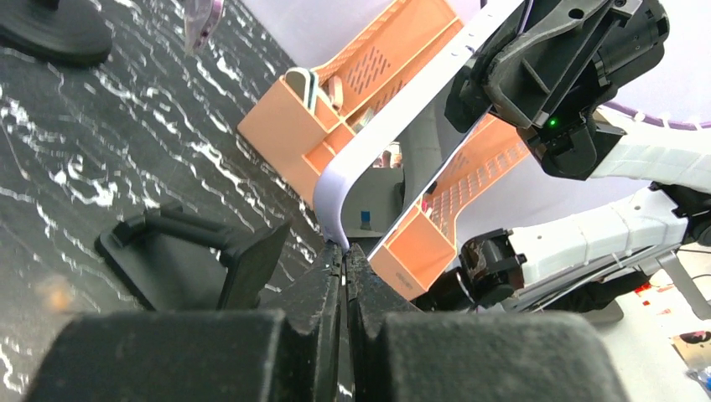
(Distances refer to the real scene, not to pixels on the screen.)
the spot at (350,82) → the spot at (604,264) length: 604 mm.
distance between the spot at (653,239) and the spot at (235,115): 551 mm.
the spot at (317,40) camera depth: 729 mm.
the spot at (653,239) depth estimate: 448 mm.
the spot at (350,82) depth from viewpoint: 676 mm.
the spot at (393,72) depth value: 660 mm.
